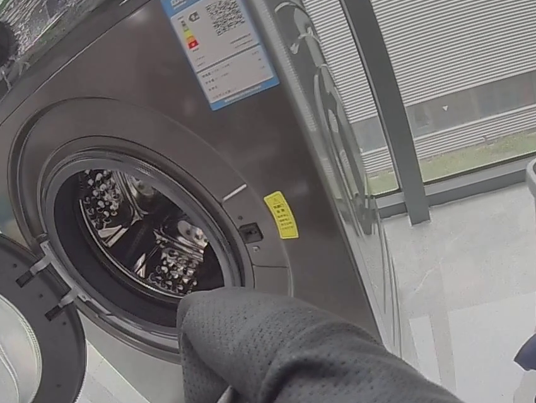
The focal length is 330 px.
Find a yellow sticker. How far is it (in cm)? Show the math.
Location: (277, 203)
Edge pixels: (272, 192), (292, 238)
Span in pixels = sqrt((292 - 272)^2 + (238 - 192)^2) = 50 px
Physical span ≈ 5.2 cm
Depth = focal length * physical span / span in pixels = 330 * 5.2 / 50 = 34.3 cm
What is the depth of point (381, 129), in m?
0.984
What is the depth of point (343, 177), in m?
0.367
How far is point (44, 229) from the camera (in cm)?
46.8
